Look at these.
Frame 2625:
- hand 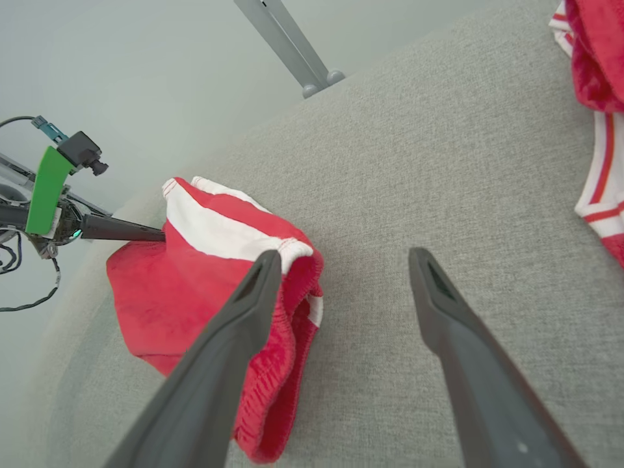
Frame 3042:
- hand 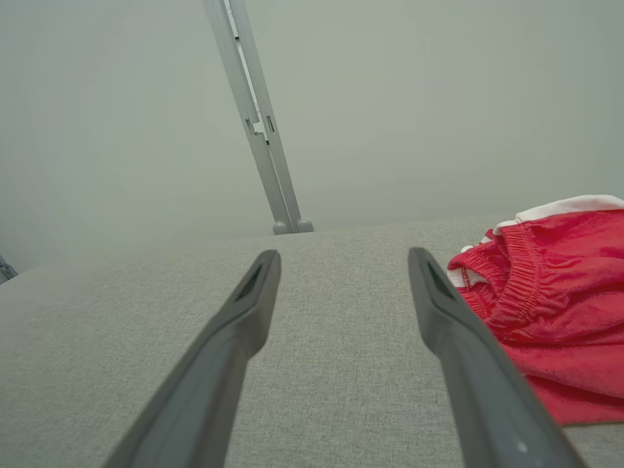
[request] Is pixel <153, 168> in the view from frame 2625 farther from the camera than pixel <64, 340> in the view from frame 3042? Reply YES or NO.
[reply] YES
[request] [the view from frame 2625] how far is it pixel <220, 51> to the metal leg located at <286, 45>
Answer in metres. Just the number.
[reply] 0.149
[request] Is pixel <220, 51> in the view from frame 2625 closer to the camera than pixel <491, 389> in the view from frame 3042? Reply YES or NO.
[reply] NO
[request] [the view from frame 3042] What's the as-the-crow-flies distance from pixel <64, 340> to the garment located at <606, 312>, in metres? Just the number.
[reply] 0.502
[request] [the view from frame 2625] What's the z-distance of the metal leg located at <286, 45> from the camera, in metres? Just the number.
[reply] 0.657
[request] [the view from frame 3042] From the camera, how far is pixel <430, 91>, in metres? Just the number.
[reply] 0.635
